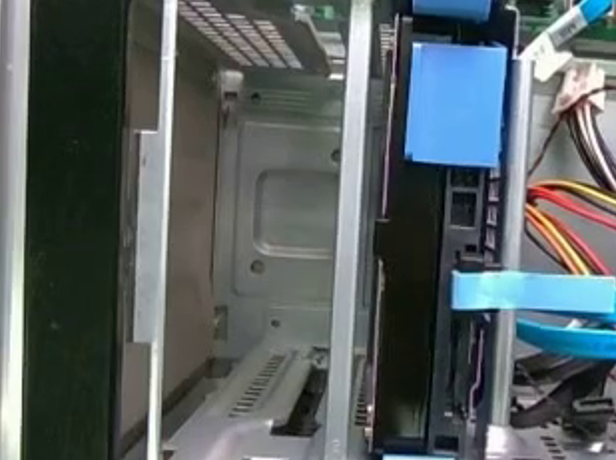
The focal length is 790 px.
[request] Please compare the disk at 443,273 and the surface at 302,363 and say which is nearer to the camera.
[reply] The disk at 443,273.
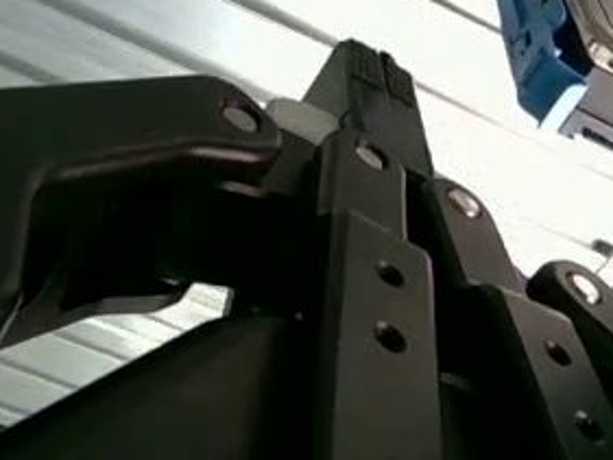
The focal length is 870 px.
[request] Please compare the surface at 245,114 and the surface at 437,395 and say which is nearer to the camera.
[reply] The surface at 437,395.
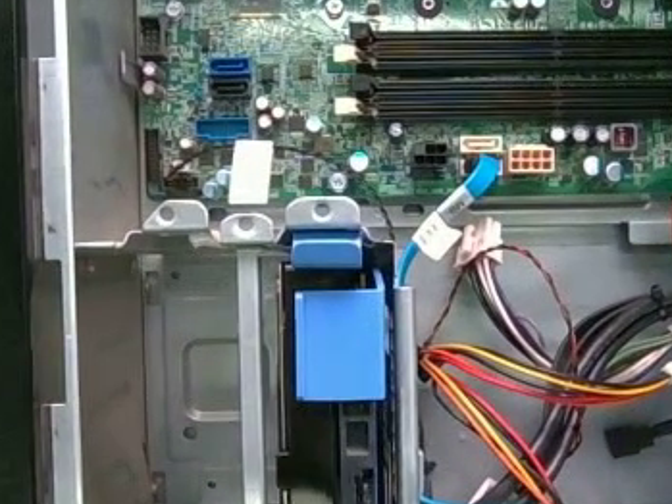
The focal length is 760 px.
[request] Please compare the surface at 282,358 and the surface at 382,68 and say which is nearer to the camera.
[reply] The surface at 282,358.
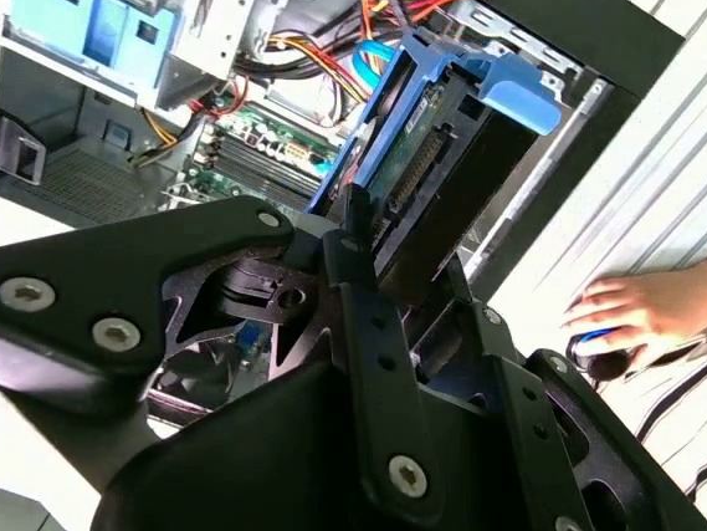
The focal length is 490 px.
[request] Please compare the disk at 435,161 and the surface at 696,374 and say which is nearer to the camera.
[reply] The disk at 435,161.
